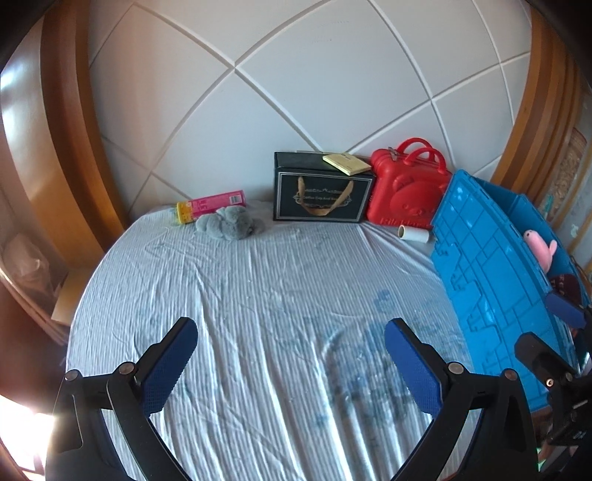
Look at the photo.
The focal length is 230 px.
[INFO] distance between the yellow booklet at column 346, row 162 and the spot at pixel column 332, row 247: 24.5 cm.
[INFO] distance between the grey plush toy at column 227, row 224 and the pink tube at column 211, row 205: 10.2 cm.
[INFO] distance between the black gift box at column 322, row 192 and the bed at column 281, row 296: 30.8 cm.
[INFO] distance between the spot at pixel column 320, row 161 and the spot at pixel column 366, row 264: 31.7 cm.
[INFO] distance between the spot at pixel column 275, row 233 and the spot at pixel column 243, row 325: 29.6 cm.
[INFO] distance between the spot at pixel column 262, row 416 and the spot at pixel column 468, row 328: 50.1 cm.
